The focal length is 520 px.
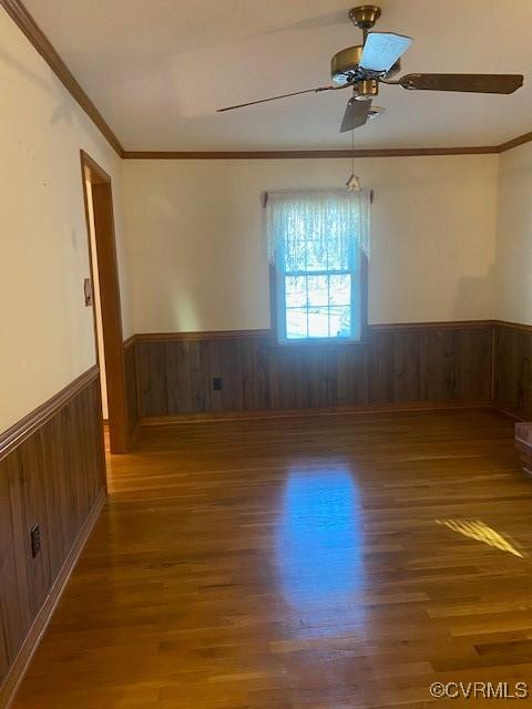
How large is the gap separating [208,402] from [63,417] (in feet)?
8.65

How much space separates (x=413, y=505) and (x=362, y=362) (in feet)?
7.39

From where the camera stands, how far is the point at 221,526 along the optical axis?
301 cm

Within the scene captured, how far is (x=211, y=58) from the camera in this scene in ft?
9.24

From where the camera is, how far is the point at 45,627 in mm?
2176

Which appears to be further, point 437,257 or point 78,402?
point 437,257

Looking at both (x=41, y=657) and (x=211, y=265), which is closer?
(x=41, y=657)

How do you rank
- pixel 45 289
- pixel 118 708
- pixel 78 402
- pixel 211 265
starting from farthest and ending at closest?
pixel 211 265 > pixel 78 402 > pixel 45 289 > pixel 118 708

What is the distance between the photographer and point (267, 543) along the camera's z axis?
2816 mm

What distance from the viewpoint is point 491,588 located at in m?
2.36

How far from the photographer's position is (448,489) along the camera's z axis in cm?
344

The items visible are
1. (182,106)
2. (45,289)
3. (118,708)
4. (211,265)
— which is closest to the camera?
(118,708)

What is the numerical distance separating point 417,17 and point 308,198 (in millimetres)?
2578

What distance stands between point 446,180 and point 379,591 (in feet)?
13.6

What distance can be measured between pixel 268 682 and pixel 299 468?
6.88ft

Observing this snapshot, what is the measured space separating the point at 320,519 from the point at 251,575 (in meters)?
0.70

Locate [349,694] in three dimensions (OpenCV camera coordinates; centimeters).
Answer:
(29, 117, 179)

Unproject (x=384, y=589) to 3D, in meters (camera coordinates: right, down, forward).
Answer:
(0.54, 1.07, 2.38)

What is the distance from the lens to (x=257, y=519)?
3.10 meters

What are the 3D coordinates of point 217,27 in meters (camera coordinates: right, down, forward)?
(-0.23, -1.54, 2.46)

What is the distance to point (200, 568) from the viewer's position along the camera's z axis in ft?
8.49

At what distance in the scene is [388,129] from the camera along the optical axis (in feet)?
14.1
